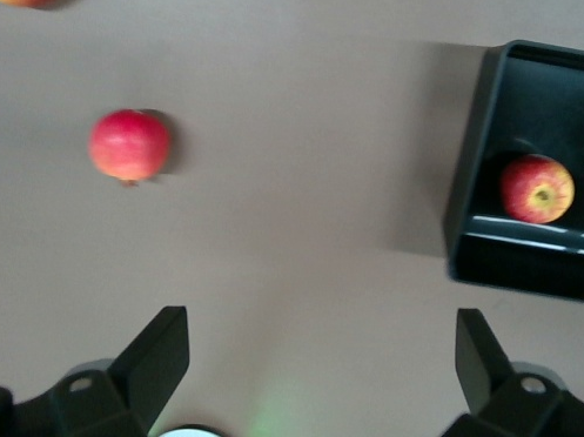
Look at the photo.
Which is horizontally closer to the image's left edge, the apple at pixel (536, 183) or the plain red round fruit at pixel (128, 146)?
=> The plain red round fruit
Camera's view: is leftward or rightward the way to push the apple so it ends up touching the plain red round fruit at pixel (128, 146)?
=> Leftward
